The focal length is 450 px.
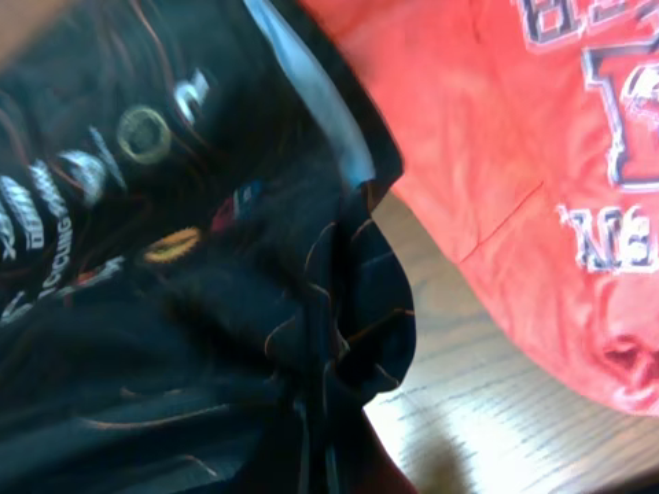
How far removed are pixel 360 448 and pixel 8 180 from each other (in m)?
0.403

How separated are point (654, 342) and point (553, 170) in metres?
0.138

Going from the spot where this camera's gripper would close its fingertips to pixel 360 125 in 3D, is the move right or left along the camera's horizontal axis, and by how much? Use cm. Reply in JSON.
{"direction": "right", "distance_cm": 2.5}

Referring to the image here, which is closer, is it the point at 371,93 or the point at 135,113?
the point at 371,93

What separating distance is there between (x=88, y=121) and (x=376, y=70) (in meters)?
0.228

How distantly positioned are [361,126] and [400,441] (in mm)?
240

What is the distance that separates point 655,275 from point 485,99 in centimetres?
16.8

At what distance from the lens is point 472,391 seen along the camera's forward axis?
0.338m

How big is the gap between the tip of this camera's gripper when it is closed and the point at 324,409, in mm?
18

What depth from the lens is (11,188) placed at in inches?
13.93

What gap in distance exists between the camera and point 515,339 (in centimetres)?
32.5

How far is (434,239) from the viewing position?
0.323 metres

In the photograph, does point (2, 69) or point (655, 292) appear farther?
point (2, 69)

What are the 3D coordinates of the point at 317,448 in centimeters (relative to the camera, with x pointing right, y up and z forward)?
(-0.2, -3.0, 6.7)

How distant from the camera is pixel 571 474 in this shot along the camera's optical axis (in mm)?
334

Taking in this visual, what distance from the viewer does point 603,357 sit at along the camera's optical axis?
0.312 m

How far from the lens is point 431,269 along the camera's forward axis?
0.333 m

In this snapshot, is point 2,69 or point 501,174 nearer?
point 501,174

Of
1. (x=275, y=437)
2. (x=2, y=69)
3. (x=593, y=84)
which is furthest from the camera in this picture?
(x=2, y=69)

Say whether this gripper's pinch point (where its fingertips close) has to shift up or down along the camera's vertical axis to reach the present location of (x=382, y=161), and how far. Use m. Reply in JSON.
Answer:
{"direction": "up", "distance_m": 0.095}

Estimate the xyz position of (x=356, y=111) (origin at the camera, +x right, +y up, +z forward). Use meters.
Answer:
(0.019, 0.096, 0.315)

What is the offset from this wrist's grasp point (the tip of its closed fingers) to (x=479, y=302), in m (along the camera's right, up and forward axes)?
(0.114, -0.006, 0.236)

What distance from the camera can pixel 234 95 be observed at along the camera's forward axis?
1.091ft

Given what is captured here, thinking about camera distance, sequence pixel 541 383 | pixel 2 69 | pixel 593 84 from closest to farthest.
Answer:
pixel 593 84
pixel 541 383
pixel 2 69

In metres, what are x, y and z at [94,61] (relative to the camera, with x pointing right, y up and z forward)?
(-0.187, 0.147, 0.343)

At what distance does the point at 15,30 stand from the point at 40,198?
14.0 cm

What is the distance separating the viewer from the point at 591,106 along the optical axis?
0.305 meters
